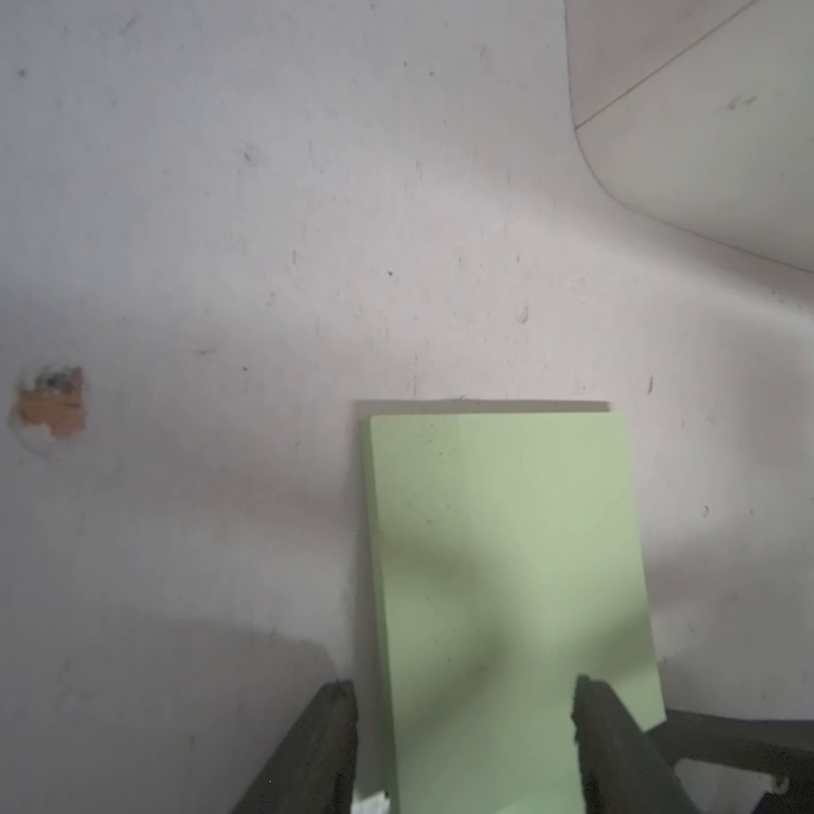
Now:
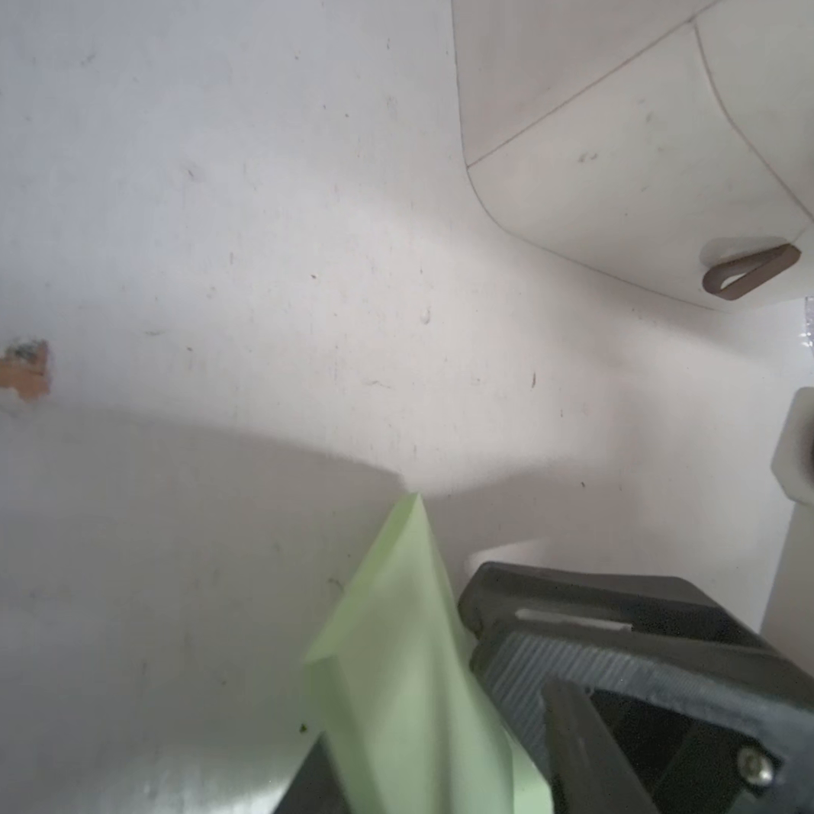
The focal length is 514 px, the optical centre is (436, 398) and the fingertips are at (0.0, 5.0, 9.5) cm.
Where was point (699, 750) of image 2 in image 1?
out of view
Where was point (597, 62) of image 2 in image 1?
out of view
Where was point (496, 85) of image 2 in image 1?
[617, 21]
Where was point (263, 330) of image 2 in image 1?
[330, 341]
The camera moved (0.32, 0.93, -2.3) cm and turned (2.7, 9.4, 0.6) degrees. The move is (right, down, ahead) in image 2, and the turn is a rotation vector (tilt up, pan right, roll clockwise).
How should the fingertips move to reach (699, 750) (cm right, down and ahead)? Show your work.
Same point in image 1: out of view, so can't triangulate
Estimated depth ≈ 13.1 cm
Right of the camera ≈ 6.7 cm
Down from the camera ≈ 8.4 cm
Offset = (right, down, depth) - fingertips = (6.7, 8.4, 13.1) - (0.0, 5.0, 9.5) = (6.7, 3.4, 3.6) cm
Is that point where the fingertips would close? no
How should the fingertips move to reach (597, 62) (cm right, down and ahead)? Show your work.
Same point in image 1: out of view, so can't triangulate
Estimated depth ≈ 13.9 cm
Right of the camera ≈ 4.4 cm
Down from the camera ≈ -8.6 cm
Offset = (right, down, depth) - fingertips = (4.4, -8.6, 13.9) - (0.0, 5.0, 9.5) = (4.4, -13.6, 4.4) cm
Is that point where the fingertips would close? no
